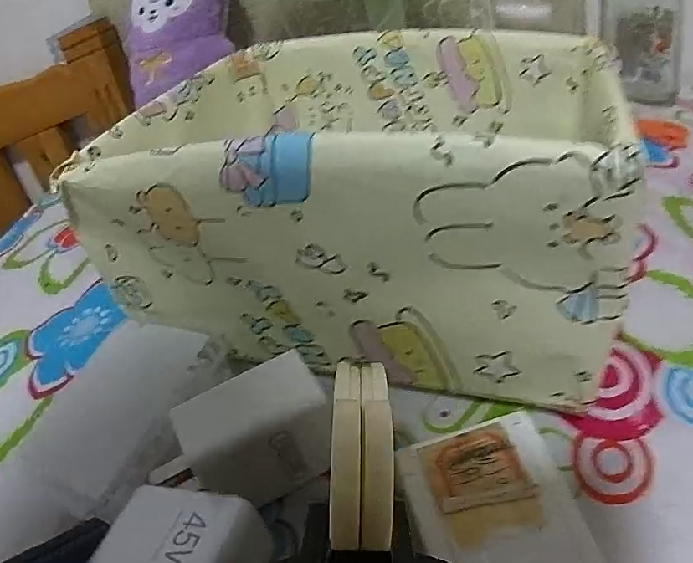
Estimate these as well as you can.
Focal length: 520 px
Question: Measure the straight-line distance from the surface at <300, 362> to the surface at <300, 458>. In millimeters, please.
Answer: 30 millimeters

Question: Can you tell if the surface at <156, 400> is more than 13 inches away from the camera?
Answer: no

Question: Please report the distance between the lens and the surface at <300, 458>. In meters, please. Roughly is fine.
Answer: 0.15 meters

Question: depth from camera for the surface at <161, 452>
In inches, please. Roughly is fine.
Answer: 6 inches

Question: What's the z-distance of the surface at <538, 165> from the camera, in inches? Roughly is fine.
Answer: 4 inches

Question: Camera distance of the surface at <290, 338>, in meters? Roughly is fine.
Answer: 0.18 meters

